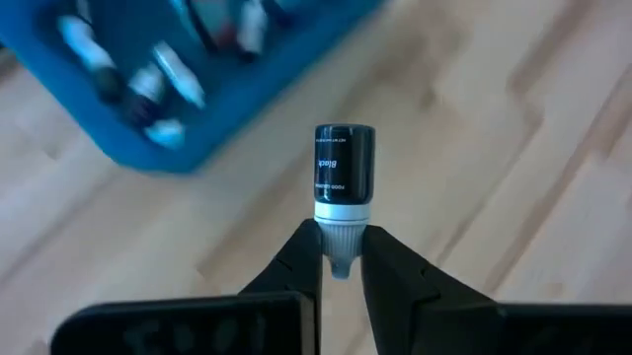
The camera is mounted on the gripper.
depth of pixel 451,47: 25.7 centimeters.
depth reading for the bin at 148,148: 19.3 centimeters.
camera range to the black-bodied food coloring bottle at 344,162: 9.0 centimeters.
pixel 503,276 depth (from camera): 22.2 centimeters.
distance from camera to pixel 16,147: 23.1 centimeters.
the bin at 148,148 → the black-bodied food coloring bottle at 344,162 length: 15.2 centimeters.
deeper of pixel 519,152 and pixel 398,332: Pixel 519,152.
